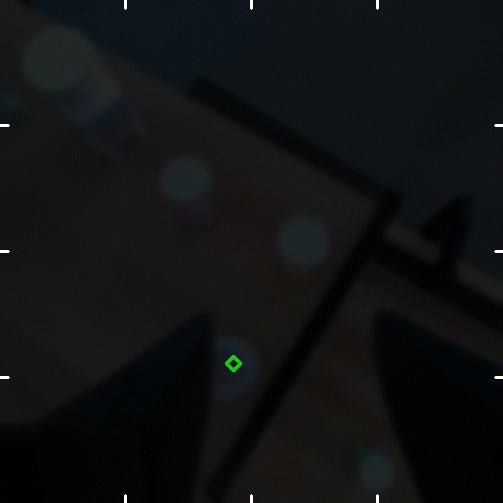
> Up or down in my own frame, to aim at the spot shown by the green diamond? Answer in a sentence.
The gripper, to aim squarely at the spot shown by the green diamond, must move in the image down.
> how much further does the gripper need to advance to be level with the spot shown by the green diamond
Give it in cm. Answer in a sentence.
The spot shown by the green diamond lies ahead of the gripper tips, along the gripper axis, by 9.3 cm.
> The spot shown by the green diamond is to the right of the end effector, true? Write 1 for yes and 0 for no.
0
